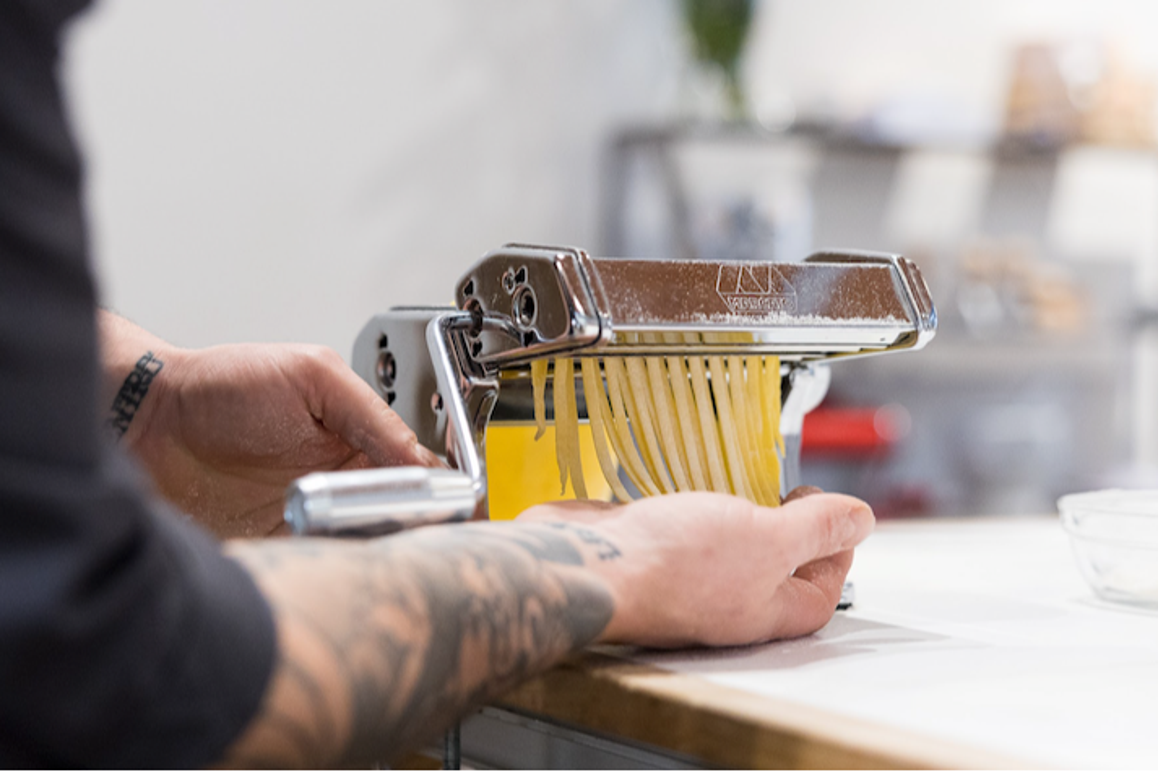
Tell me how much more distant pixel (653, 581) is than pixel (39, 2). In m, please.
0.156 metres
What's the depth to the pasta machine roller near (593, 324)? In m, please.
0.852 metres
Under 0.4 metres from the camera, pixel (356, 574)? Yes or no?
No
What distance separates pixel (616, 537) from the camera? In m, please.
0.818 metres
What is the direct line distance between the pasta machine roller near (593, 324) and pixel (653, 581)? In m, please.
0.109 metres
